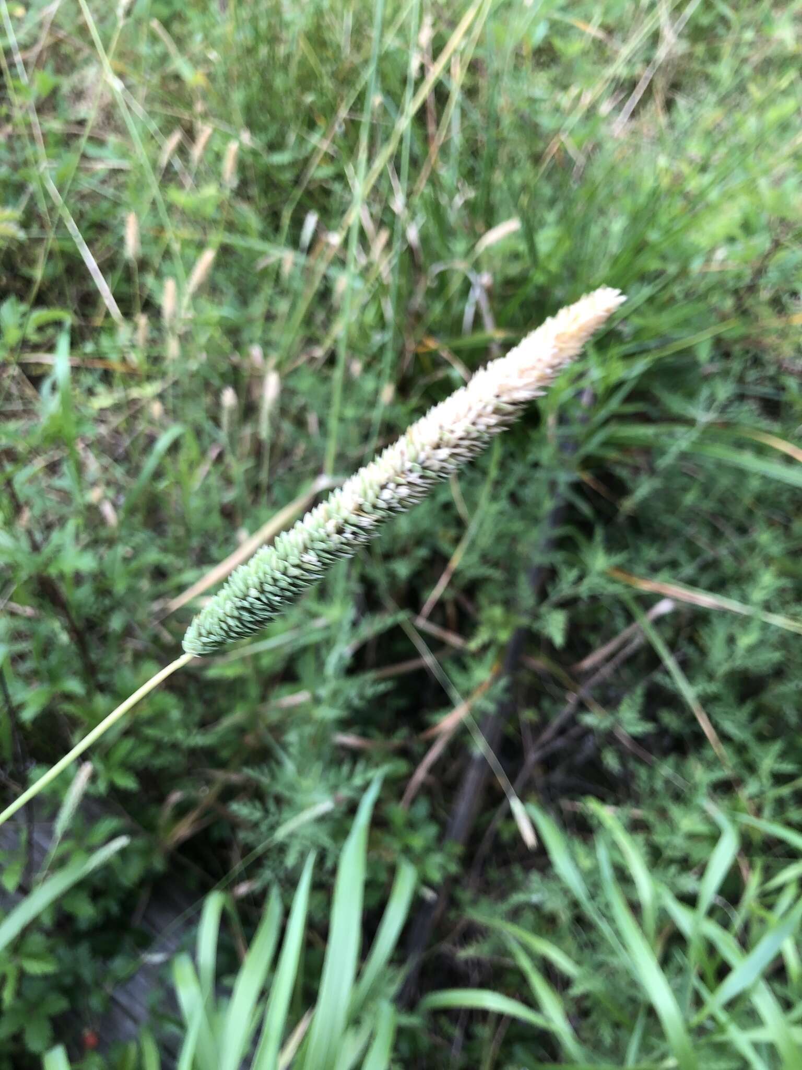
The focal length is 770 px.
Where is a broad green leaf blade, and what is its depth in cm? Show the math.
Position in the image: (387, 931)
Opposite edges: (355, 1013), (412, 864)
Apparent span = √((412 − 355)² + (1013 − 864)²) = 160 px
Real span ≈ 6.5 cm
Distance from the camera = focal length × real span / apparent span = 770 × 6.5 / 160 = 31.3 cm
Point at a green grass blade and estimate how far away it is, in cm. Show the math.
Position in the image: (570, 872)
Opposite edges: (530, 804), (625, 957)
Apparent span = √((625 − 530)² + (957 − 804)²) = 180 px
Real span ≈ 8.6 cm
Distance from the camera = focal length × real span / apparent span = 770 × 8.6 / 180 = 36.8 cm
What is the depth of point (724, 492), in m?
0.451
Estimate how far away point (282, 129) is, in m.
0.508
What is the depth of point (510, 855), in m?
0.441
